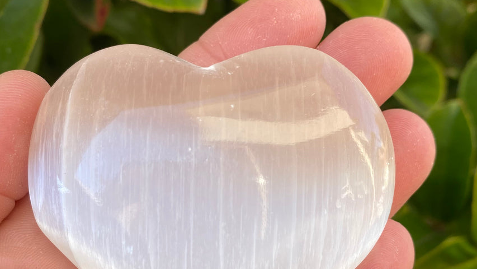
what depth is the selenite heart at [212, 189] at
A rough figure will do. 17 cm
